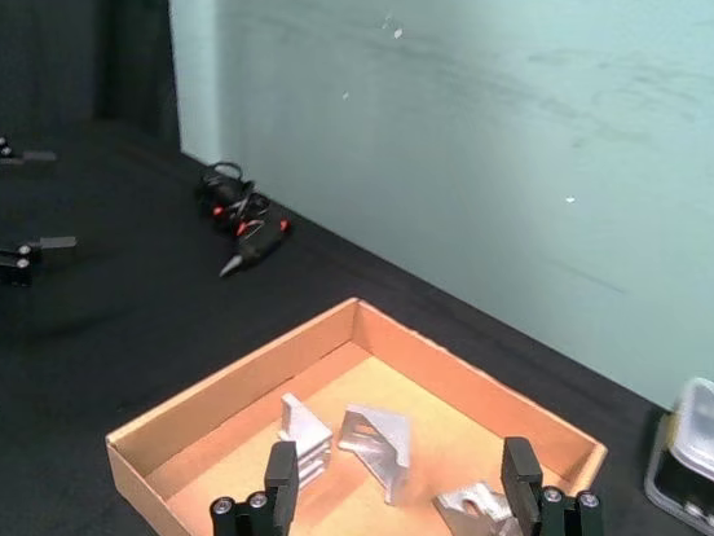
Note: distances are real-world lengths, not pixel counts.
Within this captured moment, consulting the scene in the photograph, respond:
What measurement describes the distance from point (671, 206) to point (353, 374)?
44.9cm

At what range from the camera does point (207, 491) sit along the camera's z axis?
11.01 inches

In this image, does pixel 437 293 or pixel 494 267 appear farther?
pixel 494 267

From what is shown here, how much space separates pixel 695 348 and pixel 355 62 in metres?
0.63

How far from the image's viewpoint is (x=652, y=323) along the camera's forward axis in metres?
0.64

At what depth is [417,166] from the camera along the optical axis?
2.610ft

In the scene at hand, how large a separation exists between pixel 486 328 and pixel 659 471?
0.17 m

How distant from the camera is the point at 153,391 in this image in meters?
0.34

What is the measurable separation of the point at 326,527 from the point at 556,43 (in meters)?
0.59

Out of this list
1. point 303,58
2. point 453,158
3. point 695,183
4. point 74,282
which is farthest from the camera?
point 303,58

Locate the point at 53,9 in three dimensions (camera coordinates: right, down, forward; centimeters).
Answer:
(-42.3, -36.0, 71.6)

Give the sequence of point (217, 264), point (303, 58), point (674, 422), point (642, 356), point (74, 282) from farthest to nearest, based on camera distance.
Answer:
1. point (303, 58)
2. point (642, 356)
3. point (217, 264)
4. point (74, 282)
5. point (674, 422)

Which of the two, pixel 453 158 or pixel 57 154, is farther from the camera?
pixel 453 158

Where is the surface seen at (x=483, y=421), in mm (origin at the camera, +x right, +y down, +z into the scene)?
(88, 107, 352)

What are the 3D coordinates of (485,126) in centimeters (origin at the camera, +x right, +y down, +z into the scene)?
(17.7, -19.5, 70.1)

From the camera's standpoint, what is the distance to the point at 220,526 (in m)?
0.13

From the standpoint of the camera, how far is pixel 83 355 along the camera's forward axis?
35.4cm

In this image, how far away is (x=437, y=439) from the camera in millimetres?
337

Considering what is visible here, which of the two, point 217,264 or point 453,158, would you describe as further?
point 453,158

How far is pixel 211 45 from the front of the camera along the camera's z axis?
1.01 meters

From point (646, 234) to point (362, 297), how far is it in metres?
0.38

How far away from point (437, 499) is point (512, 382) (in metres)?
0.14

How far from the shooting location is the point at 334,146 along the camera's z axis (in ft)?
2.94
